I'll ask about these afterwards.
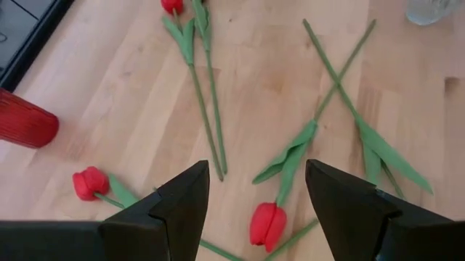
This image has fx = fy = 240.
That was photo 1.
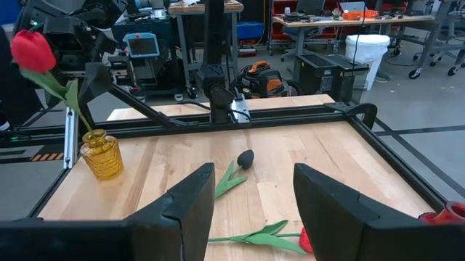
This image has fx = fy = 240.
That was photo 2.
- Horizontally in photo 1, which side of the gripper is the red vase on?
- left
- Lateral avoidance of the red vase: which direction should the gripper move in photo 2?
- left
